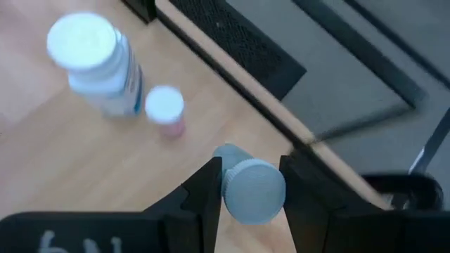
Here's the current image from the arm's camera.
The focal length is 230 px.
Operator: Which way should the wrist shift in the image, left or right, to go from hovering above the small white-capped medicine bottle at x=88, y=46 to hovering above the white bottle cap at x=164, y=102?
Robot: right
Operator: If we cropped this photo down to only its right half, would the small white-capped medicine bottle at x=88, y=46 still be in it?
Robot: no
